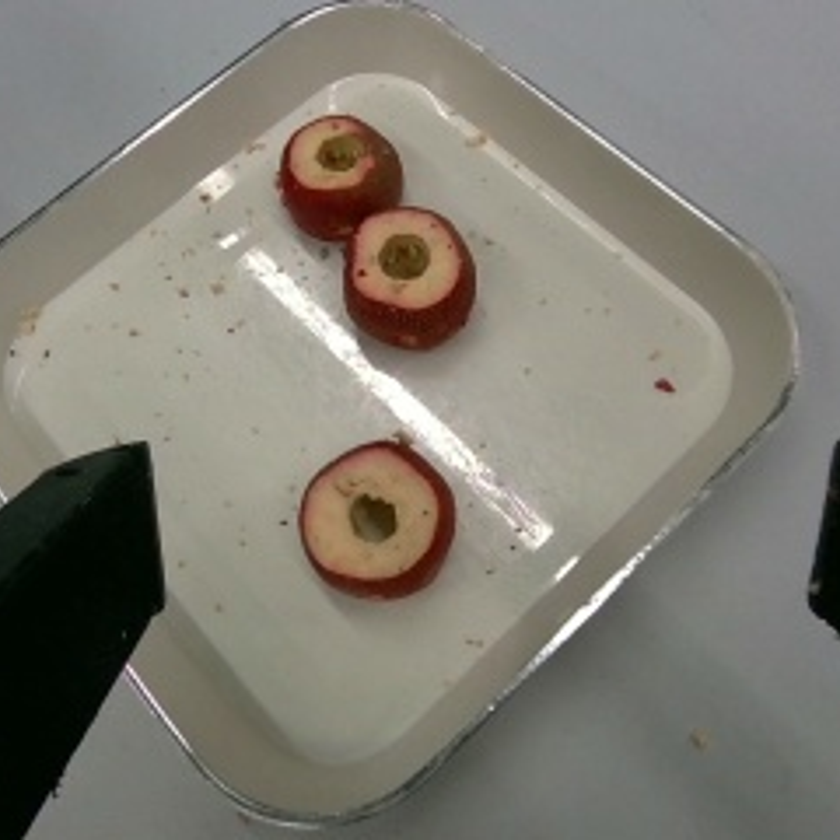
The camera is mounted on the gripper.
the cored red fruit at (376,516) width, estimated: 29 mm
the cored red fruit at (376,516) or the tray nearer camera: the cored red fruit
